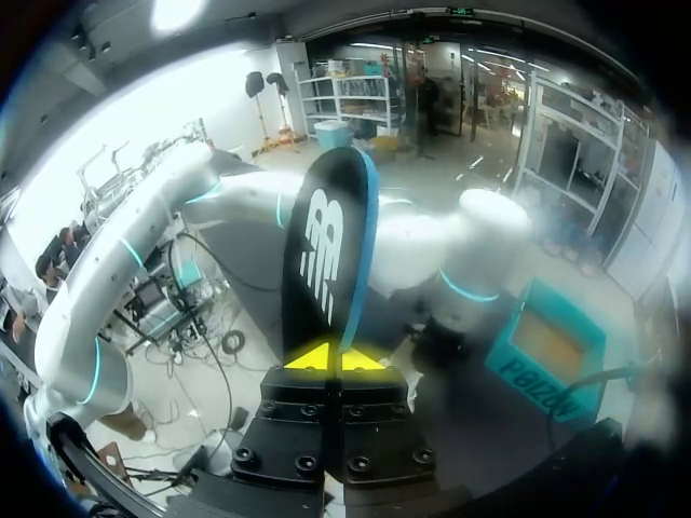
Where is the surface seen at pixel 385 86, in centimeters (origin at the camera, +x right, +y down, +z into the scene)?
(69.1, -253.0, 253.5)

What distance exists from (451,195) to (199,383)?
3222 millimetres

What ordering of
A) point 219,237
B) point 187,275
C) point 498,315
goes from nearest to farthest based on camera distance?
point 498,315 < point 219,237 < point 187,275

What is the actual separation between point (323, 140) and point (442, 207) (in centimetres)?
240.9

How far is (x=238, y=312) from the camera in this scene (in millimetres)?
1678

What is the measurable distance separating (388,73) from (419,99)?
0.83m

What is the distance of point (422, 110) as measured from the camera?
3.23 metres

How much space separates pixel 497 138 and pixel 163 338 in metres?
7.33

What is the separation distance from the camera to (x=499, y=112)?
378.6 cm

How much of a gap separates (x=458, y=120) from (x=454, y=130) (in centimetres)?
29.0

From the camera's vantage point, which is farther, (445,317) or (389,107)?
(389,107)

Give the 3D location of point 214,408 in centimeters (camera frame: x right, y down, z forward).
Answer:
(-83.3, 98.8, 113.1)

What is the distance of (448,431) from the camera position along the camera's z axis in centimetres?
41.4

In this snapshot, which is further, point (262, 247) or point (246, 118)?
point (246, 118)

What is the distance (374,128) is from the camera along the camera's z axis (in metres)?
3.33

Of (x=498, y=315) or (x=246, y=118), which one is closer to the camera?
(x=498, y=315)

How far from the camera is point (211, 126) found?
3.23 meters

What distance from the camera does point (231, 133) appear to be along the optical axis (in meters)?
3.61

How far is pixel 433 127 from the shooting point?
14.010 feet

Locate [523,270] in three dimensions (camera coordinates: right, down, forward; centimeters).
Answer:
(173.0, 8.2, 161.5)

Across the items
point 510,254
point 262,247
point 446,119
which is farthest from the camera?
point 446,119

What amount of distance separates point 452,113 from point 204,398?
647.2 centimetres

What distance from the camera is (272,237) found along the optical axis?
1.04 metres
